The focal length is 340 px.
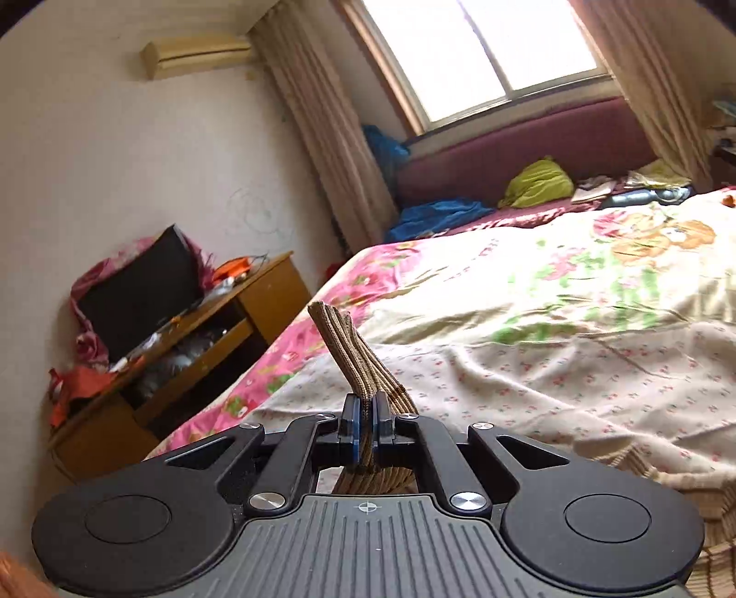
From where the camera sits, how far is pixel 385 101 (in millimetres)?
2020

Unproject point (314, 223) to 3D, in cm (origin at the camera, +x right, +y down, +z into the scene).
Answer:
(-38.5, -67.4, 237.7)

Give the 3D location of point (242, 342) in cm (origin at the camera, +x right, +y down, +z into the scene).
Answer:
(-53.3, 10.5, 138.5)

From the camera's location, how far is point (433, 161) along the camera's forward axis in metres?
1.988

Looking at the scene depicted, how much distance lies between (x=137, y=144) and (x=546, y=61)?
8.134ft

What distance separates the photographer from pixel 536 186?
4.984 ft

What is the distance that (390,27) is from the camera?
69.91 inches

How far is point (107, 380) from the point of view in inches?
41.41

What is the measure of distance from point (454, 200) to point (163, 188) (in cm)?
171.8

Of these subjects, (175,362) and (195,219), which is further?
(195,219)

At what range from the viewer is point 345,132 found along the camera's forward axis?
2.073 meters

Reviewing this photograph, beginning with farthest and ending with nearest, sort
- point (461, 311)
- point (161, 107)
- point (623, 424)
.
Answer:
point (161, 107) → point (461, 311) → point (623, 424)

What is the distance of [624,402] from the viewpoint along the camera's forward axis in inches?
12.79

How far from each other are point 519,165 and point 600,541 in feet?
6.687

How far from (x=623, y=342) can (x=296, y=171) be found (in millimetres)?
2346

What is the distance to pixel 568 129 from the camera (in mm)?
1422

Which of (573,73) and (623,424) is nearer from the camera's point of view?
(623,424)

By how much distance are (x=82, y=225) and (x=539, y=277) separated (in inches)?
77.27

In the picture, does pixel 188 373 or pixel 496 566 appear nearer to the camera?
pixel 496 566

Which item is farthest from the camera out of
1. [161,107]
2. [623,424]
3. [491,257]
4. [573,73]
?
[161,107]

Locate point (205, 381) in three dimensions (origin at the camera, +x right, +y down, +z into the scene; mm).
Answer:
(-659, 259, 1264)

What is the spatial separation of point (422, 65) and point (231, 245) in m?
1.767

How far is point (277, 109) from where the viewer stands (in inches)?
85.26
